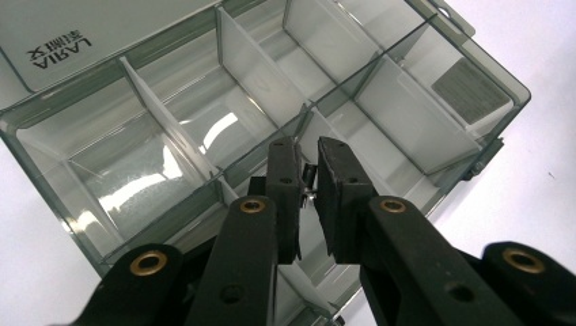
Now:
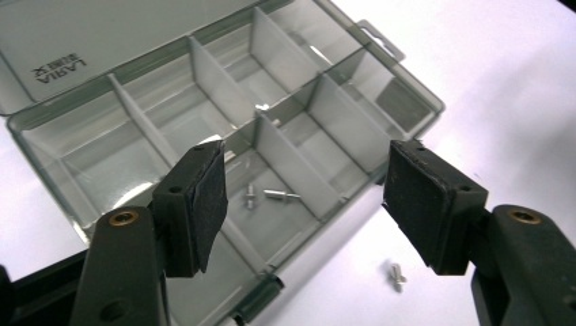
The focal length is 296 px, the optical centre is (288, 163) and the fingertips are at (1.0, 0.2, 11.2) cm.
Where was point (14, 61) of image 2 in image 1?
[4, 41]
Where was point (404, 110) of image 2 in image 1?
[470, 98]
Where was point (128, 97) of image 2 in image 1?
[144, 85]
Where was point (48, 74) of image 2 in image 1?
[46, 56]
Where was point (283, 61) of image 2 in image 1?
[327, 38]
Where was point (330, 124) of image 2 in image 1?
[383, 115]
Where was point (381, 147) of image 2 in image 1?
[450, 145]
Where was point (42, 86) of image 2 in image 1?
[40, 72]
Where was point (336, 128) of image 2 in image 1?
[390, 120]
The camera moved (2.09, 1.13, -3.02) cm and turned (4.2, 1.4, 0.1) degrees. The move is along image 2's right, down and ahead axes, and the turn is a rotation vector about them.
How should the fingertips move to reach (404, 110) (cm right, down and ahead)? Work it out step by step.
Match in image 1: (470, 98)
Lens distortion: small
Without the rotation = (470, 98) rotated by (-4.2, -1.4, -0.1) degrees = (458, 121)
Shift in x = 458 - 404 = 54 px
Pixels from centre = 458 - 288 = 170 px
Depth = (focal length × move right - pixels from centre × move ahead) / shift = (296 × 2.09 - 170 × (-3.02)) / 54 = (618.64 - (-513.4)) / 54 = 1132.04 / 54 = 21.0 cm
Right of the camera = (x - centre x) × depth / focal length = (404 - 288) × 21.0 / 296 = 8.2 cm
Down from the camera = (y - centre y) × depth / focal length = (110 - 163) × 21.0 / 296 = -3.8 cm
Offset = (right, down, depth) - fingertips = (8.2, -3.8, 21.0) - (1.0, 0.2, 11.2) = (7.2, -4.0, 9.8) cm
Is that point where the fingertips would close? no
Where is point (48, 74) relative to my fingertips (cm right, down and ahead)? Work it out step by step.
Match in image 1: (46, 56)
Lens distortion: small
Without the rotation = (46, 56) rotated by (-4.2, -1.4, -0.1) degrees = (39, 78)
Shift in x = 39 - 48 = -9 px, too small to triangulate
Depth by eye ≈ 16.7 cm
Right of the camera ≈ -13.7 cm
Down from the camera ≈ -5.1 cm
Offset = (right, down, depth) - fingertips = (-13.7, -5.1, 16.7) - (1.0, 0.2, 11.2) = (-14.7, -5.3, 5.5) cm
Is that point where the fingertips would close? no
